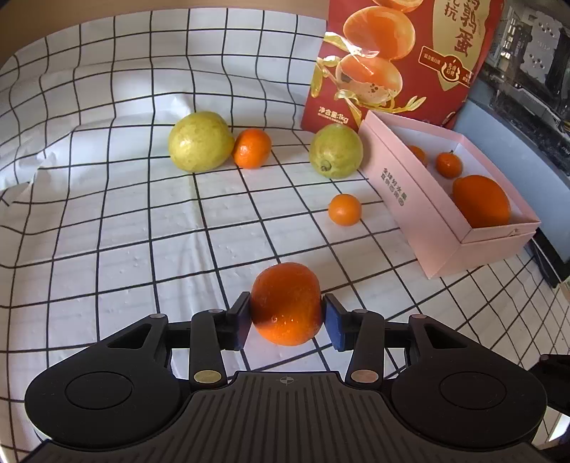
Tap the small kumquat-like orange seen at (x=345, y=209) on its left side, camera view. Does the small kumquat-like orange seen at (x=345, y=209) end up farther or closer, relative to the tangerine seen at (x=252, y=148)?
farther

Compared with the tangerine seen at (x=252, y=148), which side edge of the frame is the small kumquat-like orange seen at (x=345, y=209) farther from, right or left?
left

